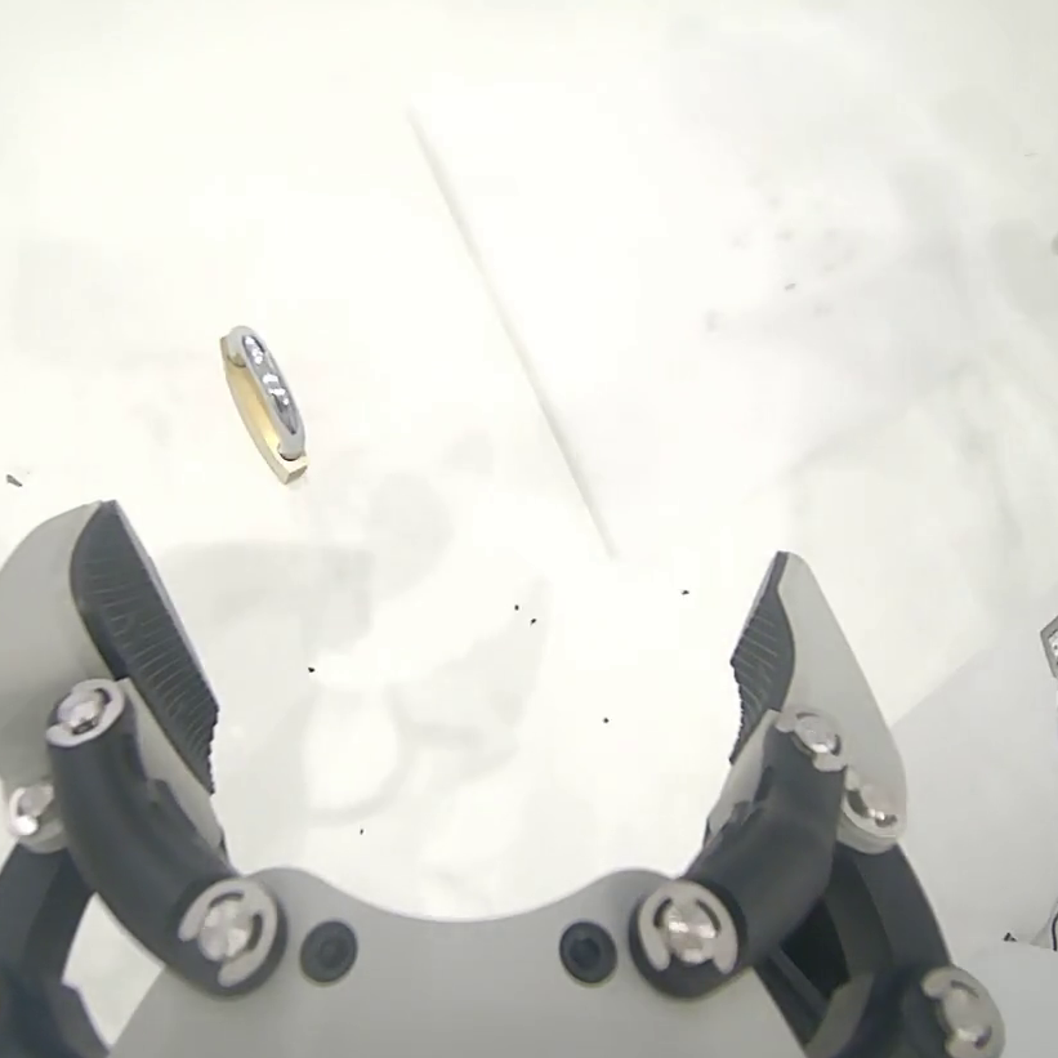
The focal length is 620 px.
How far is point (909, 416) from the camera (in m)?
0.321
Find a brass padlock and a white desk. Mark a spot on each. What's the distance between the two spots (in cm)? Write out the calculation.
Brass padlock: pixel (266, 401), depth ≈ 19.5 cm
White desk: pixel (702, 103), depth ≈ 27.8 cm
Offset in the image plane ≈ 23.3 cm
Depth offset = 27.8 − 19.5 = 8.3 cm
Straight-line distance = √(offset in the image plane² + depth offset²) = √(23.3² + 8.3²) = 24.7 cm
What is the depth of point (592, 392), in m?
0.257
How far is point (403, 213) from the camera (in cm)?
23.2
